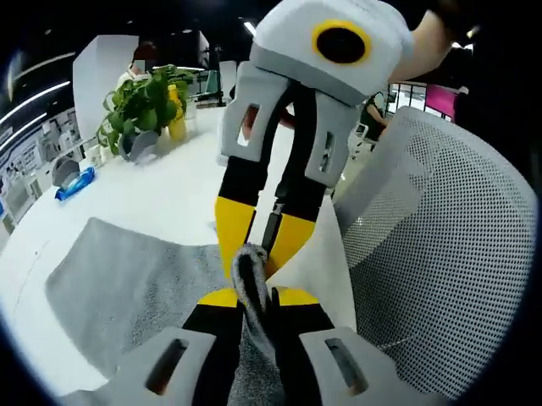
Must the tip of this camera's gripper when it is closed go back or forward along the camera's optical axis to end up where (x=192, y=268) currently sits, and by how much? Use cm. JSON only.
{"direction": "forward", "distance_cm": 4.9}

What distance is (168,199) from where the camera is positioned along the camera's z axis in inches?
10.93

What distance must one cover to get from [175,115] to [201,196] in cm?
39.2

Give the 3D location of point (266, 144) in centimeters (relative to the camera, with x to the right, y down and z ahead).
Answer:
(0.1, -3.5, 9.8)

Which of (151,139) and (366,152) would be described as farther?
(366,152)

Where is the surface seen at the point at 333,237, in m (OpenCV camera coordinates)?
(0.086, 0.039, 0.213)

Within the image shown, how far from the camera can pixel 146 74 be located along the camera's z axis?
91.6 centimetres

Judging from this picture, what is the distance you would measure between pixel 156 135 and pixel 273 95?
1.580ft

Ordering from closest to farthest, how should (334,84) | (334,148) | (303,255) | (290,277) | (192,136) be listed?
(334,84), (334,148), (290,277), (303,255), (192,136)

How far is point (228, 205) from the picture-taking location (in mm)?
94

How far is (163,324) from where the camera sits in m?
0.119

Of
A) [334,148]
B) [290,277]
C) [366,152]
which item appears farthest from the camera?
[366,152]

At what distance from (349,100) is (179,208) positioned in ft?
0.850

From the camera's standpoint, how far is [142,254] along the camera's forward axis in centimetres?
18.1

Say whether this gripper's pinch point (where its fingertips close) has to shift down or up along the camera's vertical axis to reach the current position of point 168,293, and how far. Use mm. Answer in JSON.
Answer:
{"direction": "down", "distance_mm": 37}

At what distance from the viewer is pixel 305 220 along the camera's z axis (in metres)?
0.102

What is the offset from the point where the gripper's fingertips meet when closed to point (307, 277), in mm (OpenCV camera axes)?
(46, 22, 45)

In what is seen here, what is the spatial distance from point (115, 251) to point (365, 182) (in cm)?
37.8

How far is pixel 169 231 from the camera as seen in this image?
0.711 ft

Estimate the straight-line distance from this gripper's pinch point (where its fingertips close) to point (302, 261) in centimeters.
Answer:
7.5

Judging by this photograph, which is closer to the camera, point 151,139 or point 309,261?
point 309,261

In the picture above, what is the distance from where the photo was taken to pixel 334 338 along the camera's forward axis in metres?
0.050

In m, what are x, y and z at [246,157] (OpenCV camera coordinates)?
(-0.010, -0.026, 0.095)

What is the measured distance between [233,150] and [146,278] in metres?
0.170

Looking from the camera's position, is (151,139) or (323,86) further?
(151,139)

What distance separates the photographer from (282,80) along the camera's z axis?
0.093m

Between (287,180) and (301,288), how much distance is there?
0.111 m
